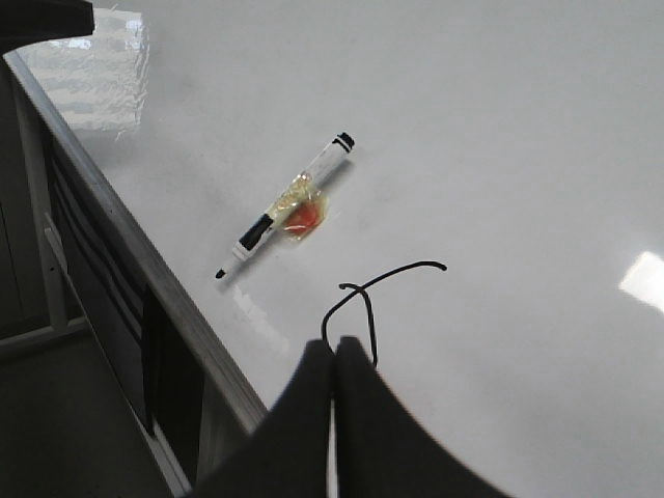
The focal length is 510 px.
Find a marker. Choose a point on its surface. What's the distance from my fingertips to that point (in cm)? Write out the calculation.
Where the fingertips would meet: at (339, 376), depth ≈ 11.7 cm
Marker: at (337, 149), depth ≈ 38.7 cm
Forward = object depth − fingertip depth = 38.7 − 11.7 = 27.0 cm
Right of the fingertips ≈ 0.1 cm
Down from the fingertips ≈ -9.9 cm
Straight-line distance = √(forward² + right² + down²) = √(27.0² + 0.1² + (-9.9)²) = 28.8 cm
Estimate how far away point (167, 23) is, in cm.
56.3
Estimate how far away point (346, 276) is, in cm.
34.5
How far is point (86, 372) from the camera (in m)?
1.25
